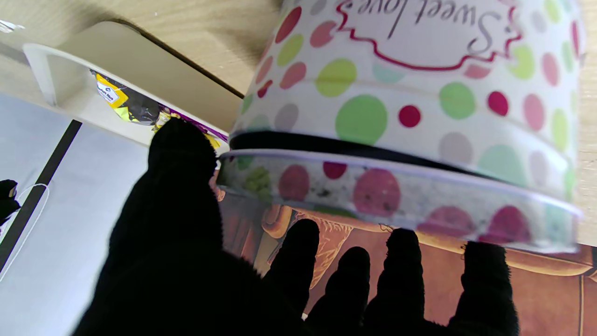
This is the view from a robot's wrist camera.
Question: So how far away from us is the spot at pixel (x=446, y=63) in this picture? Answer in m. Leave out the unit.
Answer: 0.056

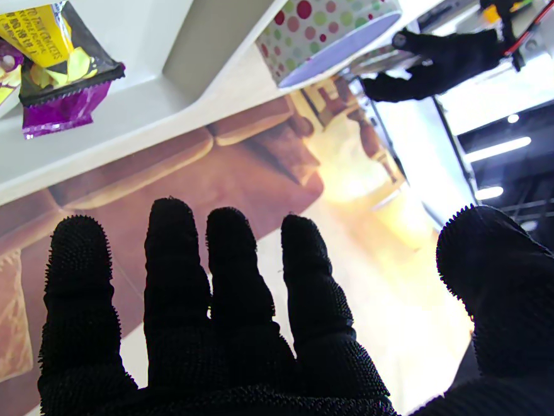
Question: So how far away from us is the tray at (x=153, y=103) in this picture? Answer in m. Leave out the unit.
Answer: 0.338

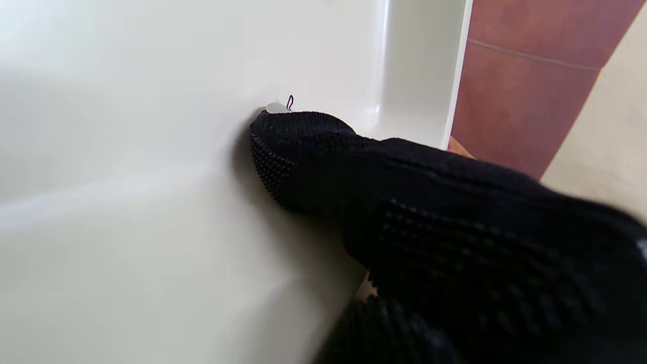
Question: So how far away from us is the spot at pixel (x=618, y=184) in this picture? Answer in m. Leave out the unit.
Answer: 0.477

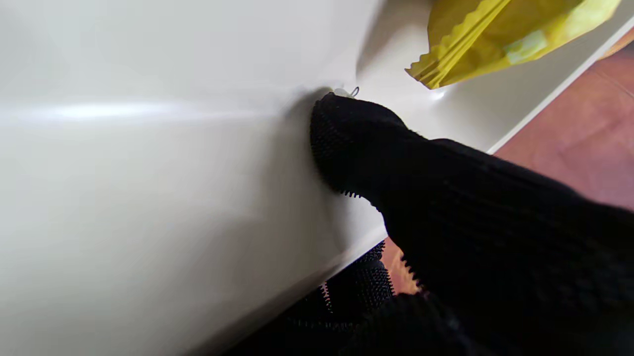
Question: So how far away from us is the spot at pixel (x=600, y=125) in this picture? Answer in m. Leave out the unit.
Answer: 0.549

